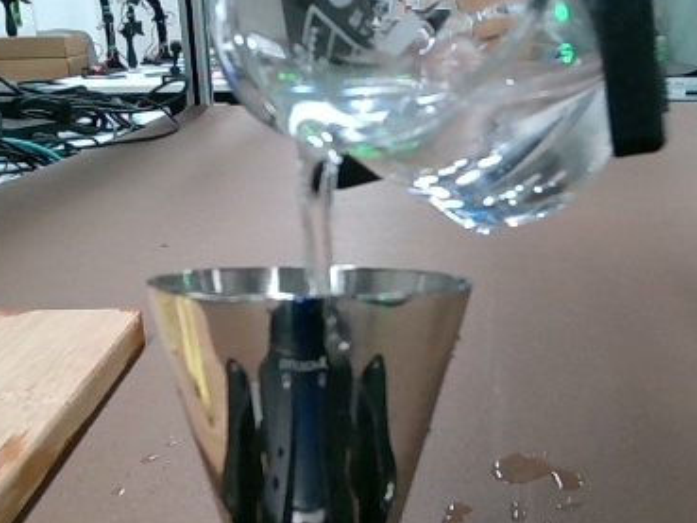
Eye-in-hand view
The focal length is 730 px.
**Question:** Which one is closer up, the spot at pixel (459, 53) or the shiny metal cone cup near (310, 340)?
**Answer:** the shiny metal cone cup near (310, 340)

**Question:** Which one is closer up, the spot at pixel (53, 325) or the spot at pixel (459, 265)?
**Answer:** the spot at pixel (53, 325)

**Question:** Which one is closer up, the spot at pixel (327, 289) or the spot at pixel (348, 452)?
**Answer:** the spot at pixel (348, 452)

